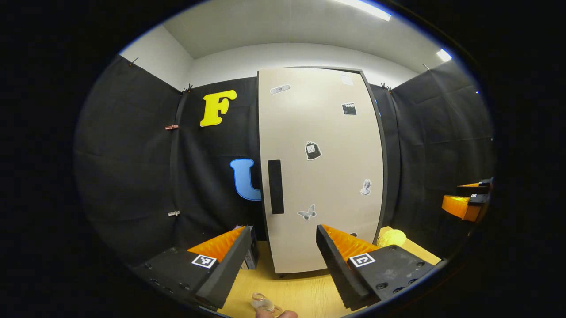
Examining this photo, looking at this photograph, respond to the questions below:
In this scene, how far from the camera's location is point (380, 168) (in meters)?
0.364

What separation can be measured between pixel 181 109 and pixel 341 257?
1313mm

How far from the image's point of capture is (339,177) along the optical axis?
37.4 centimetres

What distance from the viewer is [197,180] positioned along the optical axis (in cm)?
84.9

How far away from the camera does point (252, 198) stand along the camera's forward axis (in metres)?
0.846

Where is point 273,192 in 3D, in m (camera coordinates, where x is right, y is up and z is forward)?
(-0.020, -0.105, 0.387)

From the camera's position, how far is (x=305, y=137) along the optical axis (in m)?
0.385

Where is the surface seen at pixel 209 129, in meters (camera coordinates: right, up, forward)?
(-0.506, 0.247, 0.891)

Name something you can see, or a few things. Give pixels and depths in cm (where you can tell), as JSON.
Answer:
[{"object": "dark handle", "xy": [275, 187], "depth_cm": 38.7}, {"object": "small clear bottle", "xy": [261, 303]}, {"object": "table", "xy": [300, 292]}]

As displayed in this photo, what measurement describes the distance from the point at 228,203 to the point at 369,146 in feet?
2.845

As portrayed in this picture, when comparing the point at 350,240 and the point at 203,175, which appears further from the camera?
the point at 203,175

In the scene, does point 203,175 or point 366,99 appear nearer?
point 366,99

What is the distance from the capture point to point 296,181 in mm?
383

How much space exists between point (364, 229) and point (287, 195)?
0.303 meters

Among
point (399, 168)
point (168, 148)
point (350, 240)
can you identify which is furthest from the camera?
point (399, 168)

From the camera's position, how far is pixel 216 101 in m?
0.909

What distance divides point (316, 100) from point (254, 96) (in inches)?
27.11

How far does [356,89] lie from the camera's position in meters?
0.375
